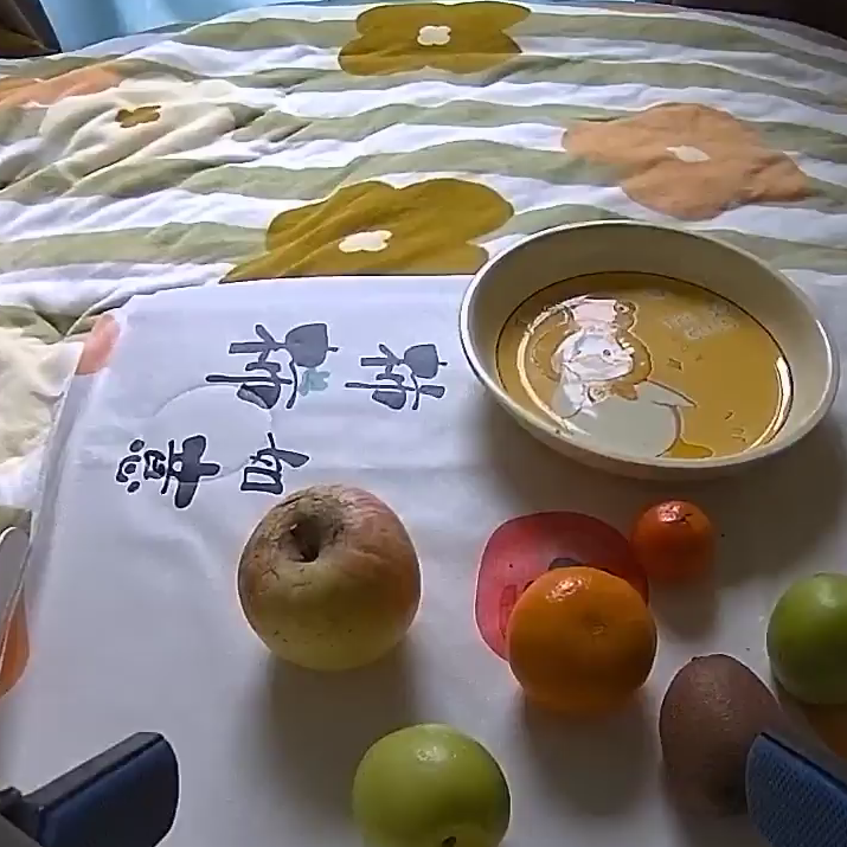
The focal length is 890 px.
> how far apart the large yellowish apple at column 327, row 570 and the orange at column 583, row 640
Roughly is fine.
Approximately 0.10 m.
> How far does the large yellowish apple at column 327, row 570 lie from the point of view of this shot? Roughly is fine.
Approximately 0.33 m.
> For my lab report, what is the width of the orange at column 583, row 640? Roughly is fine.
Approximately 0.06 m.
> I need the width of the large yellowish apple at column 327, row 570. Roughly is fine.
Approximately 0.07 m.
